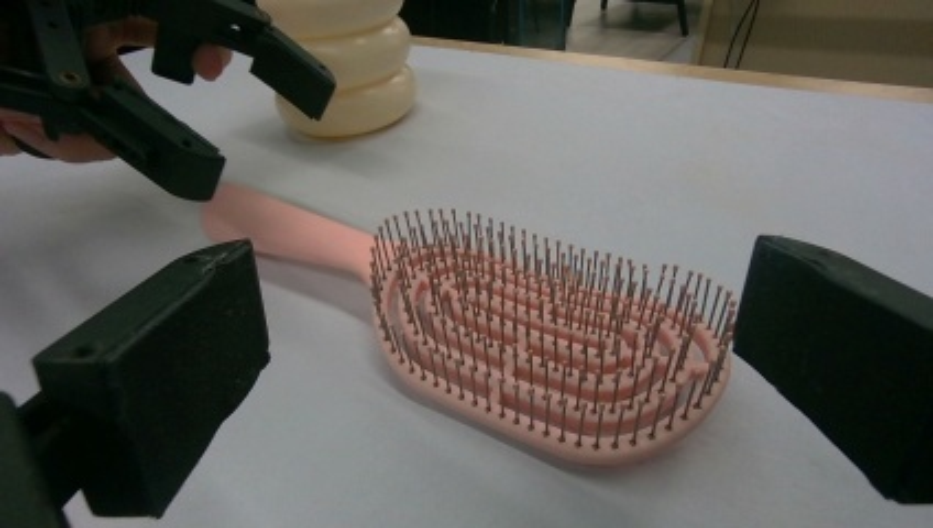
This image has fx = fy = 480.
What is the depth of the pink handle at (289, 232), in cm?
23.5
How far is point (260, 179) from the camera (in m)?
0.298
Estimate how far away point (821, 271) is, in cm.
7.3
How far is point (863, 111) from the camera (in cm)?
30.7
